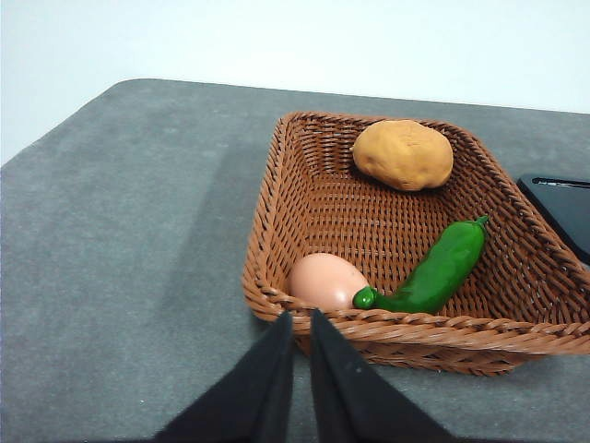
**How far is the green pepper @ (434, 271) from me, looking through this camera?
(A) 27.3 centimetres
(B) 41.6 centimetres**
A

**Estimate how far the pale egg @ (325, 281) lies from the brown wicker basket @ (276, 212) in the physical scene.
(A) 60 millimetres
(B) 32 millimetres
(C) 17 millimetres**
A

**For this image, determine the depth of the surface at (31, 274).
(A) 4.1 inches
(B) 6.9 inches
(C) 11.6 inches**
C

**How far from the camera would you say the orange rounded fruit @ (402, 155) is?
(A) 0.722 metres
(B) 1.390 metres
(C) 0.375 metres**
C

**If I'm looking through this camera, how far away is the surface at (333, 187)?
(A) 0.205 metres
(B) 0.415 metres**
B

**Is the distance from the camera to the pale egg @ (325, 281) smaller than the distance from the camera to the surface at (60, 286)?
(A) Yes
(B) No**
A

